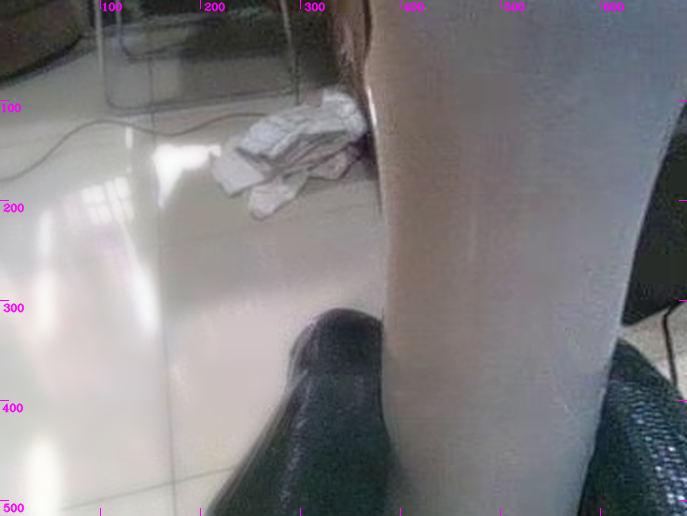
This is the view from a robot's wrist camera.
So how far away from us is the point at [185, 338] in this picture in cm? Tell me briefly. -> About 114.0 centimeters.
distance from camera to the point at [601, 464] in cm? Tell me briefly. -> Maybe 6.8 centimeters.
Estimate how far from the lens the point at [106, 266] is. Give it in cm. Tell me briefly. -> 130.9 centimeters.
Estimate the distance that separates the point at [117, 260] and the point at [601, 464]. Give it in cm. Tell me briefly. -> The distance is about 131.1 centimeters.
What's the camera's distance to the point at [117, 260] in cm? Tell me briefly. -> 131.7 centimeters.
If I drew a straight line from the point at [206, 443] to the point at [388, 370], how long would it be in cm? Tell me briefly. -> Looks like 94.8 centimeters.
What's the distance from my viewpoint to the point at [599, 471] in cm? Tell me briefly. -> Somewhere near 6.8 centimeters.
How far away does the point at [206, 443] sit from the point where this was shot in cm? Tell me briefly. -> It's 97.2 centimeters away.
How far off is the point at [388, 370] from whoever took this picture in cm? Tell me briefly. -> Estimated at 6.7 centimeters.
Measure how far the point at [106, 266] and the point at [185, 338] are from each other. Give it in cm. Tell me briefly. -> It's about 25.6 centimeters.
